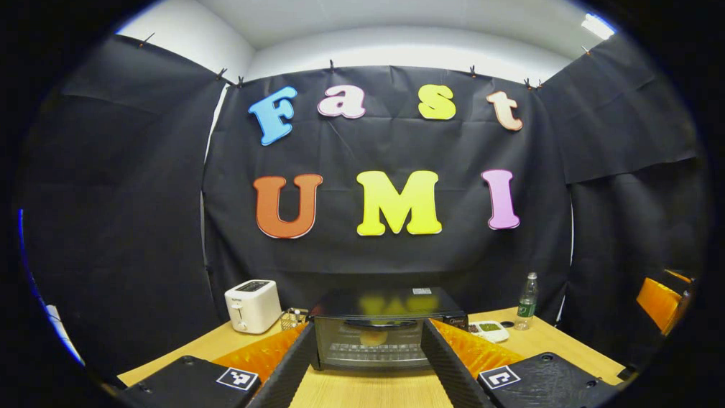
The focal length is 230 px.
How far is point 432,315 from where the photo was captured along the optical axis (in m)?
0.362

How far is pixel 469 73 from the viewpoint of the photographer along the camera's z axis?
972mm

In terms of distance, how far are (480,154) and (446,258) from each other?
52.7 cm

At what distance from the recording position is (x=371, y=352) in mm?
379

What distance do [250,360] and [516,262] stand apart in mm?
1030

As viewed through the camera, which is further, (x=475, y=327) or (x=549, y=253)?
(x=549, y=253)

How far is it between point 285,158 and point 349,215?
1.345 feet

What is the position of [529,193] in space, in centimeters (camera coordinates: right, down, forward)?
(74.4, -7.4, 83.4)

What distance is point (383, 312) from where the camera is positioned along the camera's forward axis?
39.9 centimetres

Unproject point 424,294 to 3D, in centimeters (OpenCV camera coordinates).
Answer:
(15.4, 25.4, 51.3)

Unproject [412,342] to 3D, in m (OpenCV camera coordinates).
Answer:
(0.099, 0.311, 0.371)

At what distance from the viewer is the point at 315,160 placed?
95.1 cm

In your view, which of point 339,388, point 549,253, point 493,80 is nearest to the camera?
point 339,388

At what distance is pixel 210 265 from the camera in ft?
2.790

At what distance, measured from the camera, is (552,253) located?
74.9 cm

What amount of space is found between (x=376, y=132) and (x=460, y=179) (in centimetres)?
42.2

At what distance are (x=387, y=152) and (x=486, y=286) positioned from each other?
0.761 m

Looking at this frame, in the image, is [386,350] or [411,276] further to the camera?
[411,276]

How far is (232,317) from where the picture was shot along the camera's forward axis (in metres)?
0.518

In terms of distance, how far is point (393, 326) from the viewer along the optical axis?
35.3 centimetres

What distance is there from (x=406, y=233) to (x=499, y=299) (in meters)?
0.531

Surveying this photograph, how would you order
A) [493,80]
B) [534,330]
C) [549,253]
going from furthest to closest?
[493,80]
[549,253]
[534,330]

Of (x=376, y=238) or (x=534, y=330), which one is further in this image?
(x=376, y=238)
